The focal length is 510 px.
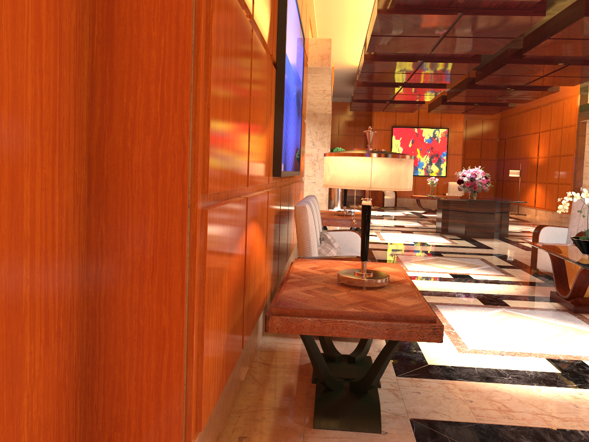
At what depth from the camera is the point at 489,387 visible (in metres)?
2.86

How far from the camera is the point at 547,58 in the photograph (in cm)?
932

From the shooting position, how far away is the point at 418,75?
10772 mm

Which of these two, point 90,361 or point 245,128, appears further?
point 245,128

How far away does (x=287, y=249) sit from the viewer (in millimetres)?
4895

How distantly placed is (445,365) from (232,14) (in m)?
2.44

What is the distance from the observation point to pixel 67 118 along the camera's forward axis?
1.48 m

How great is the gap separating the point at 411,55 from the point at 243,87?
791cm

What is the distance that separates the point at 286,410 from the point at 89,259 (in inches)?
53.7

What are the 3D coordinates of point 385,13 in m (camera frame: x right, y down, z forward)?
(1.21, -2.47, 6.74)

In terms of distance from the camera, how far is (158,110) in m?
1.58

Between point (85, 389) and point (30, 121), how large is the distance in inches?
35.0

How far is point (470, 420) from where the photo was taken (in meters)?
2.46

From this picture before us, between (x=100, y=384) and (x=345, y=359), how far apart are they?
1.62 m

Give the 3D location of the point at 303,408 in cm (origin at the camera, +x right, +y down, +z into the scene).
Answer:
(4, 103, 253)

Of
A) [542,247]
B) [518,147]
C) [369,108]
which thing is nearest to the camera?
[542,247]

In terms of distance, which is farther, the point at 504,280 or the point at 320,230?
the point at 504,280

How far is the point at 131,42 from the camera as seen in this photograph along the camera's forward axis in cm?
158

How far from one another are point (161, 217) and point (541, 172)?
1648cm

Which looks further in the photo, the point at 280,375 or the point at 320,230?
the point at 320,230

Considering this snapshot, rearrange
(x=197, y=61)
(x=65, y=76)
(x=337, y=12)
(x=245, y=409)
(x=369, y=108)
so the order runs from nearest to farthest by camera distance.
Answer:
(x=65, y=76)
(x=197, y=61)
(x=245, y=409)
(x=337, y=12)
(x=369, y=108)

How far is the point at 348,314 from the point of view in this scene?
82.7 inches

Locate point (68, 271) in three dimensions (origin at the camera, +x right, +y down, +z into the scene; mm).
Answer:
(-675, 211, 1520)
